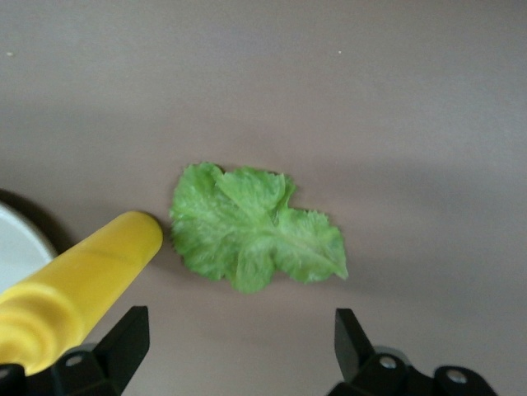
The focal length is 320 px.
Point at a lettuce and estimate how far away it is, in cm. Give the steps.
Pixel: (251, 235)
Opposite edges: (172, 235), (324, 213)
Size in the image = √((324 − 172)² + (235 − 213)²) = 154 px
True size ≈ 13.7 cm
Depth = focal length × true size ÷ size in the image = 320 × 13.7 ÷ 154 = 28.5 cm
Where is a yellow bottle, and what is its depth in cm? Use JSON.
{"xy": [78, 285], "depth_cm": 17.4}
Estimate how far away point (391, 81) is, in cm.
25.3
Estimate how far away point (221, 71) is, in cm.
25.6
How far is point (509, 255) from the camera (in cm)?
28.7
